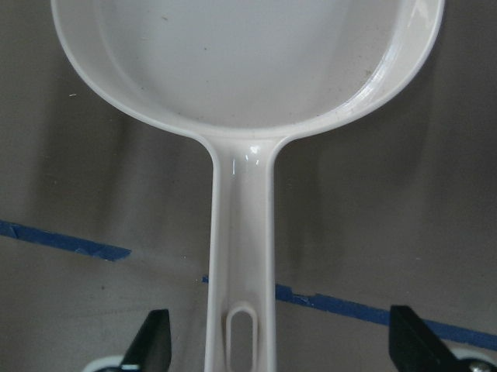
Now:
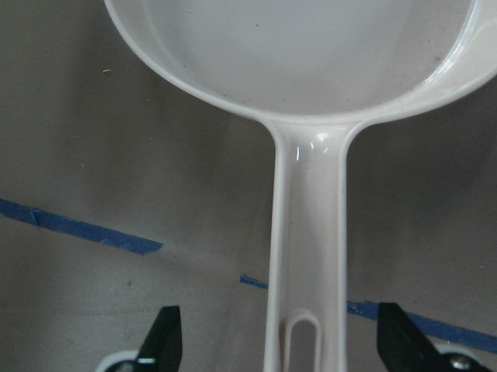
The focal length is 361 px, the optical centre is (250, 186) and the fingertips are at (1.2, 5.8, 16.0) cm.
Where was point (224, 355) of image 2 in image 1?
[190, 349]
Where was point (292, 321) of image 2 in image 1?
[231, 313]
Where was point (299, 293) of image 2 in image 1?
[238, 288]
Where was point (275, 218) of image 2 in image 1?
[212, 225]
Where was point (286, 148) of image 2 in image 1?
[221, 162]
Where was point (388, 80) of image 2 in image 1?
[325, 93]
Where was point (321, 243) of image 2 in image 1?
[256, 245]
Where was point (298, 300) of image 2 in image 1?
[238, 294]
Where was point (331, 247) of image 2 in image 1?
[264, 248]
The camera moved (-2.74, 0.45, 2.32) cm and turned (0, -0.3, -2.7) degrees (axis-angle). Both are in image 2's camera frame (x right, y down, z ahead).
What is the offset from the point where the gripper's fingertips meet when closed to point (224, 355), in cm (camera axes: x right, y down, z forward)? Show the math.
In image 1: (190, 349)
Lens distortion: small
Without the rotation = (190, 349) rotated by (0, 0.3, 2.7) degrees = (184, 346)
Parallax in x = 184 - 224 = -40 px
Pixels from centre = 184 - 250 = -66 px
Depth = (focal length * move right - pixels from centre * move ahead) / parallax = (361 * (-2.74) - (-66) * 2.32) / (-40) = (-989.14 - (-153.12)) / (-40) = -836.02 / (-40) = 20.9 cm
Right of the camera = (x - centre x) * depth / focal length = (224 - 250) * 20.9 / 361 = -1.5 cm
Down from the camera = (y - centre y) * depth / focal length = (355 - 186) * 20.9 / 361 = 9.8 cm
From the fingertips = (right, down, depth) - fingertips = (-1.5, 9.8, 20.9) - (1.2, 5.8, 16.0) = (-2.7, 4.0, 4.9) cm
Is that point where the fingertips would close? no
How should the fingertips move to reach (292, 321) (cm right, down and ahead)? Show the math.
In image 1: (231, 313)
Lens distortion: small
Without the rotation = (231, 313) rotated by (0, 0.3, 2.7) degrees = (227, 312)
Parallax in x = 227 - 292 = -65 px
Pixels from centre = 227 - 250 = -23 px
Depth = (focal length * move right - pixels from centre * move ahead) / parallax = (361 * (-2.74) - (-23) * 2.32) / (-65) = (-989.14 - (-53.36)) / (-65) = -935.78 / (-65) = 14.4 cm
Right of the camera = (x - centre x) * depth / focal length = (292 - 250) * 14.4 / 361 = 1.7 cm
Down from the camera = (y - centre y) * depth / focal length = (321 - 186) * 14.4 / 361 = 5.4 cm
From the fingertips = (right, down, depth) - fingertips = (1.7, 5.4, 14.4) - (1.2, 5.8, 16.0) = (0.5, -0.4, -1.6) cm
Is that point where the fingertips would close? yes
